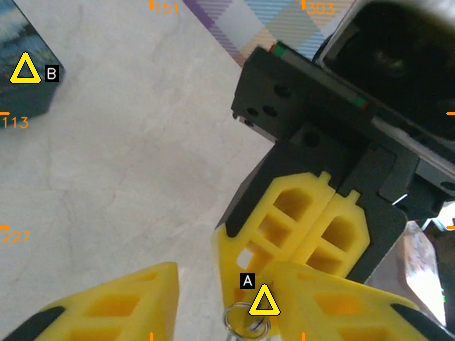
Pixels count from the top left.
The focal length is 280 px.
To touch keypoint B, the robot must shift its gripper 18.7 centimetres to the left, 4.6 centimetres up and 20.9 centimetres forward.
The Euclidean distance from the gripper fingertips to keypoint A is 1.6 centimetres.
